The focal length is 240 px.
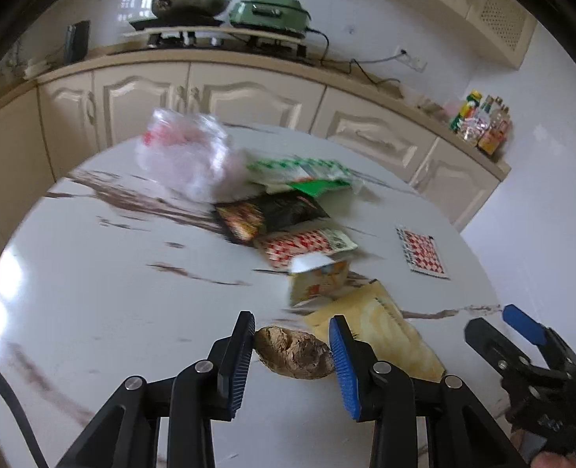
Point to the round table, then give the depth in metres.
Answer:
(113, 297), 0.157 metres

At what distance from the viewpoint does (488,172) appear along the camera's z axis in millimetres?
811

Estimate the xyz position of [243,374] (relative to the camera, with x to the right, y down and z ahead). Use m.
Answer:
(-0.017, 0.051, 0.081)

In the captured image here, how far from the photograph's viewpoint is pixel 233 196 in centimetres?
26.6

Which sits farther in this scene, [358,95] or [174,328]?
[358,95]

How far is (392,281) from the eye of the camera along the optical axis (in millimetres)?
242

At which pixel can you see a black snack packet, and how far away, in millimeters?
(270,216), 249 millimeters

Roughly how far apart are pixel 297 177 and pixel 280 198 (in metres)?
0.047

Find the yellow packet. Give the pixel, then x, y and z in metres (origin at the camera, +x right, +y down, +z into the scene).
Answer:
[380, 329], at (0.079, 0.079, 0.192)

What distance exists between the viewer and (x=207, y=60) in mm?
623

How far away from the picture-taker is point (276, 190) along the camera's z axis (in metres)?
0.281

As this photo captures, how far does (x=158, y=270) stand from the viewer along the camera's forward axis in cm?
18.5

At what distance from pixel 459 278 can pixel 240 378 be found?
320mm

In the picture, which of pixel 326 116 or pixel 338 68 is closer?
pixel 326 116

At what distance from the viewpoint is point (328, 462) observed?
0.370ft

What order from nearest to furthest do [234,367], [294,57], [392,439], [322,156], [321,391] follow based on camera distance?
[392,439] < [234,367] < [321,391] < [322,156] < [294,57]

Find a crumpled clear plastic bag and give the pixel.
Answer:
(188,160)

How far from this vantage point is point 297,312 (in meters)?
0.191

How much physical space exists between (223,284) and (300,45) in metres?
1.077

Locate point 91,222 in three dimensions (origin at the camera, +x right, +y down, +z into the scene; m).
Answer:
(-0.198, -0.018, 0.198)

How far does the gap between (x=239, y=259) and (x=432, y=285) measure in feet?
0.705

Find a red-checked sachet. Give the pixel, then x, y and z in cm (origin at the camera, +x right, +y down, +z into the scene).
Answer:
[305, 244], at (1.7, 1.0, 24.1)

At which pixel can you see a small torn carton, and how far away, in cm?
(317,278), 19.3 cm
